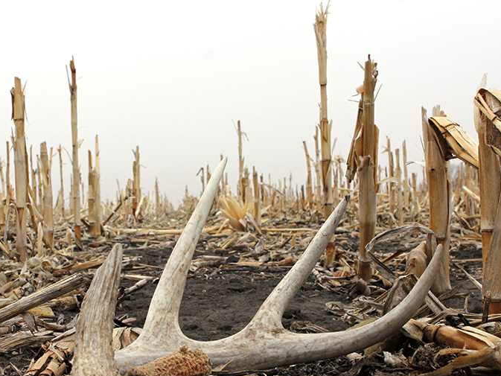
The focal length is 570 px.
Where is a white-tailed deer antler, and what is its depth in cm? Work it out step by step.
Pixel: (268, 316)
Edges: (87, 298), (418, 306)
Apparent size = √((418 - 87)² + (306 - 298)²) = 331 px
True size ≈ 36.8 cm
Distance = focal length × true size / apparent size = 570 × 36.8 / 331 = 63.4 cm
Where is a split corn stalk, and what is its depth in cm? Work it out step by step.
Pixel: (492, 219)
Edges: (477, 107), (497, 313)
Apparent size = √((497 - 477)² + (313 - 107)²) = 207 px
True size ≈ 23.7 cm
Distance = focal length × true size / apparent size = 570 × 23.7 / 207 = 65.3 cm
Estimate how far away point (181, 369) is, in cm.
58.2
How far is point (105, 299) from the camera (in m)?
0.594
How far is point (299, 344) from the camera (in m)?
0.618
